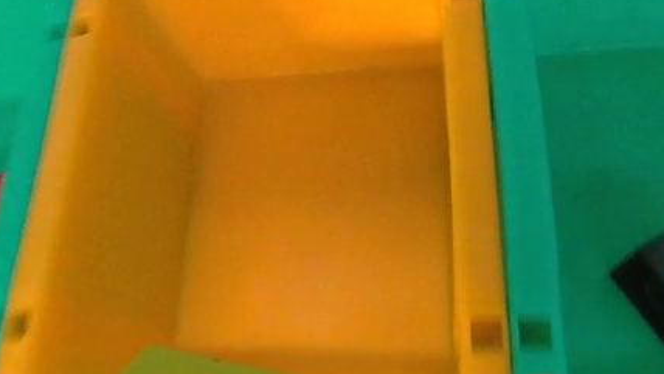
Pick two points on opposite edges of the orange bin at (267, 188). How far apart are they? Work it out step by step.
Real span ≈ 12.2 cm
Opposite edges: (46, 138), (491, 155)
Span in pixels = √((491 - 46)² + (155 - 138)²) = 445 px
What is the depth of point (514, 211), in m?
0.138
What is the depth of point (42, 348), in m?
0.156
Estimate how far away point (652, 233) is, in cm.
20.1
